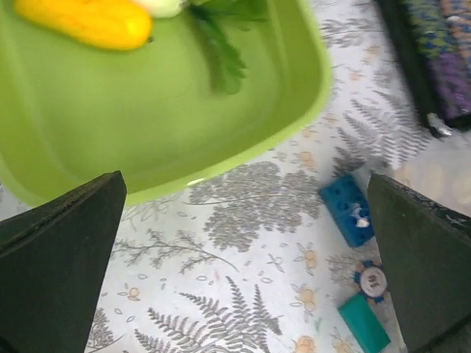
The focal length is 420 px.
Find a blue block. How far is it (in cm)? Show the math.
Location: (343, 198)
Edges: (334, 182), (367, 240)
Size in pixels = √((367 − 334)² + (240 − 182)²) = 67 px
Real size ≈ 6.3 cm
Distance from the camera = focal length × real size ÷ size in pixels = 420 × 6.3 ÷ 67 = 39.5 cm
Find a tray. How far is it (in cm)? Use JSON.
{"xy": [84, 111], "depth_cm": 37.8}
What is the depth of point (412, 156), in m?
0.447
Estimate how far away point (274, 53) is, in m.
0.422
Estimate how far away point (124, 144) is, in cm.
37.9
